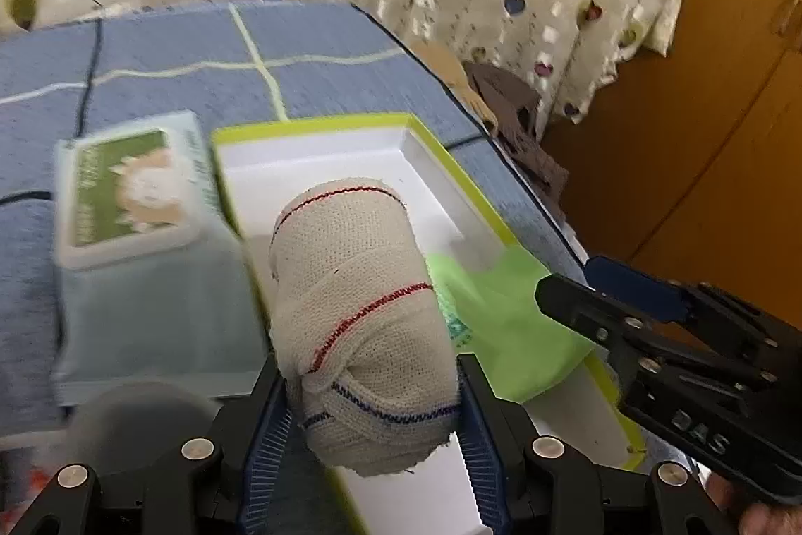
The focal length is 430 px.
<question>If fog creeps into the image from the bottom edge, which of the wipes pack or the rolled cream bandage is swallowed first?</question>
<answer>the rolled cream bandage</answer>
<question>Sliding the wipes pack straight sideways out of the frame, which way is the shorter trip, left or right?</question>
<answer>left</answer>
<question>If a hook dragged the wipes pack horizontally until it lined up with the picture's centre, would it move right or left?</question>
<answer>right</answer>
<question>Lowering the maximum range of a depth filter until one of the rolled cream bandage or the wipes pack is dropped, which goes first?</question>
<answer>the wipes pack</answer>
